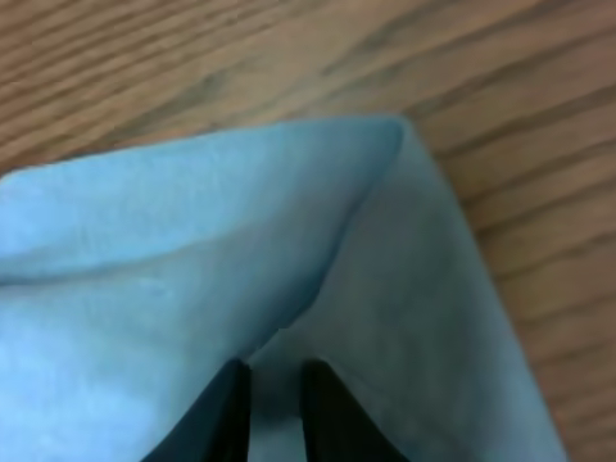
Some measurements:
The spot at pixel (244, 71) lies at roughly 9.6 centimetres from the camera.
The spot at pixel (221, 95) has a depth from the camera of 9.7 centimetres.
The distance between the lens and the spot at pixel (475, 442) is 10.5 centimetres.
The spot at pixel (13, 222) lies at roughly 10.1 centimetres from the camera.
